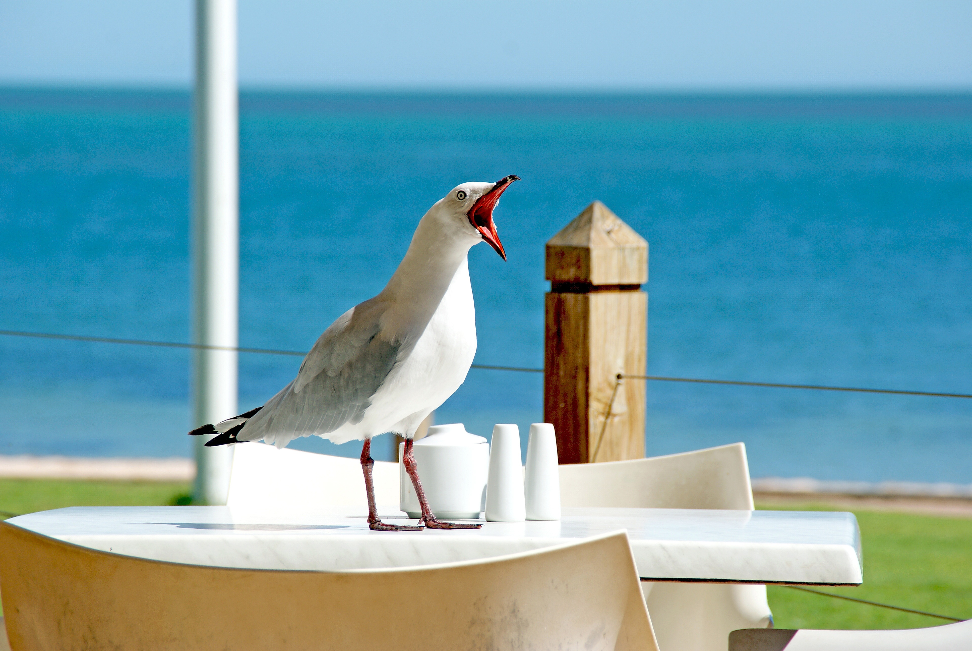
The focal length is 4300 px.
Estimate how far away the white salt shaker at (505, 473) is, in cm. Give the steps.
Edge pixels: (505, 424), (505, 521)
True size ~ 10.5 cm
Size in pixels = 521 - 424 = 97 px
Distance = focal length * true size / size in pixels = 4300 * 10.5 / 97 = 465.5 cm
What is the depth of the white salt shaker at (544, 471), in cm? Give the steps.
Edge pixels: (539, 422), (543, 520)
True size ~ 10.5 cm
Size in pixels = sqrt((543 - 539)**2 + (520 - 422)**2) = 98 px
Distance = focal length * true size / size in pixels = 4300 * 10.5 / 98 = 460.7 cm
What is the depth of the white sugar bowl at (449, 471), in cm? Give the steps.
Edge pixels: (444, 424), (444, 519)
True size ~ 10.3 cm
Size in pixels = 519 - 424 = 95 px
Distance = focal length * true size / size in pixels = 4300 * 10.3 / 95 = 466.2 cm
